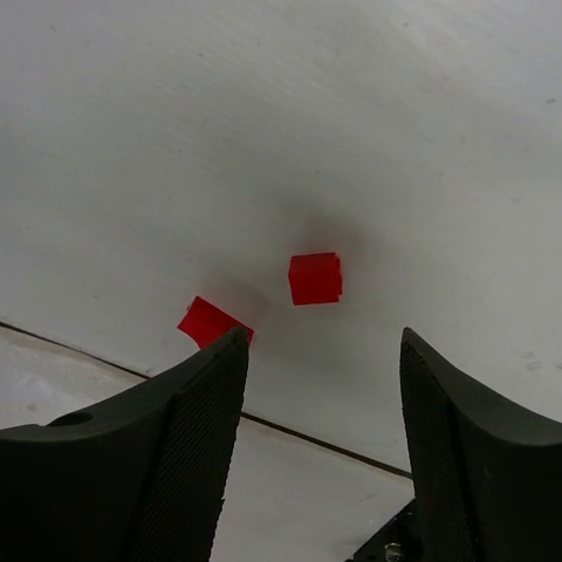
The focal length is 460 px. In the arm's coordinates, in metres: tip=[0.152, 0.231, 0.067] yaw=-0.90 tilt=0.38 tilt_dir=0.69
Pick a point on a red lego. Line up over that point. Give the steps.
Red lego: pixel (314, 274)
Where the gripper would land: (328, 274)
Error right in the image: about -0.006 m
Error up in the image: about 0.000 m
Image right, in the arm's axes = (cos(yaw), sin(yaw)) = (cos(-0.90), sin(-0.90)) = (0.622, -0.783)
Image up, in the arm's axes = (-sin(yaw), cos(yaw)) = (0.783, 0.622)
Move = error right * image right + error up * image up = -0.006 * (0.622, -0.783) + 0.000 * (0.783, 0.622) = (-0.004, 0.005) m
New position = tip + move = (0.152, 0.231) + (-0.004, 0.005) = (0.148, 0.236) m
Distance to move = sqrt((-0.004)^2 + 0.005^2) = 0.006 m
Lined up before the move (within 0.02 m)? 0.006 < 0.02, so yes
